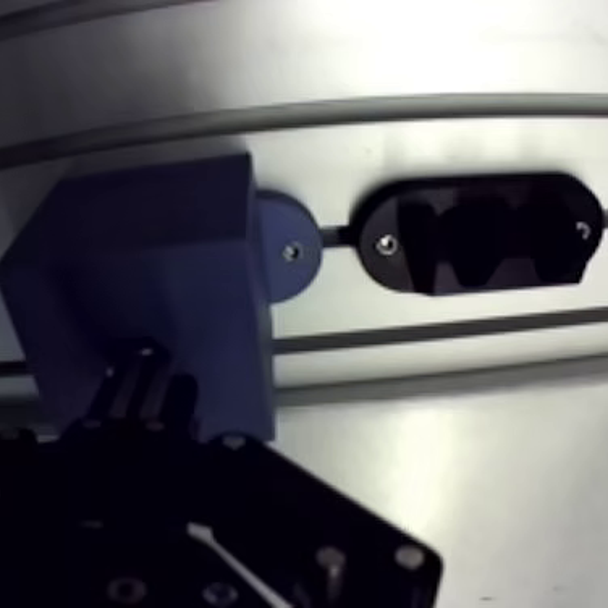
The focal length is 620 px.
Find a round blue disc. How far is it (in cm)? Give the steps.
Position in the image: (287, 267)
Edge pixels: (285, 194), (299, 293)
Size in pixels = sqrt((299 - 285)**2 + (293 - 194)**2) = 100 px
True size ~ 3.9 cm
Depth = focal length * true size / size in pixels = 620 * 3.9 / 100 = 24.2 cm
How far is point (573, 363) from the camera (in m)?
0.27
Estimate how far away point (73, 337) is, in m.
0.18
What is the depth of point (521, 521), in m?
0.32
